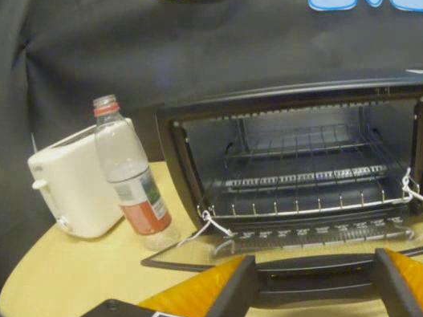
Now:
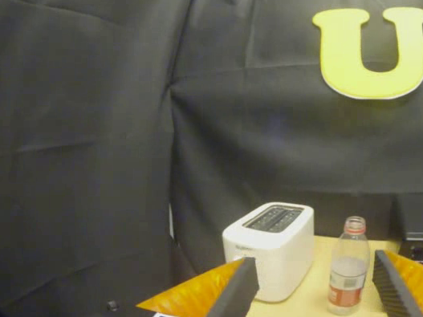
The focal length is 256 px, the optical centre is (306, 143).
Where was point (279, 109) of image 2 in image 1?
[107, 33]
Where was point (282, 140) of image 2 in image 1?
[111, 63]
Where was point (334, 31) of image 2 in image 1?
out of view
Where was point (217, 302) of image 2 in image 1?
on the gripper
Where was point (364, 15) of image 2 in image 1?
out of view
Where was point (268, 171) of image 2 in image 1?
hidden
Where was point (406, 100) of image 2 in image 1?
out of view
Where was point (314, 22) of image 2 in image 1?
out of view
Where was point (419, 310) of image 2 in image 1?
on the gripper
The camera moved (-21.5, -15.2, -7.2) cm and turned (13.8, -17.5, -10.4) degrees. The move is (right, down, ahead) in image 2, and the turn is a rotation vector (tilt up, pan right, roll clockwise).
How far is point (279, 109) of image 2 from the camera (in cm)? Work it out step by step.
Same point in image 1: (107, 33)
Lens distortion: too large to triangulate
Depth by eye: about 72.4 cm
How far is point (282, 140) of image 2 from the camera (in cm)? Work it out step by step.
Same point in image 1: (111, 63)
Lens distortion: too large to triangulate
Depth by eye: about 73.0 cm
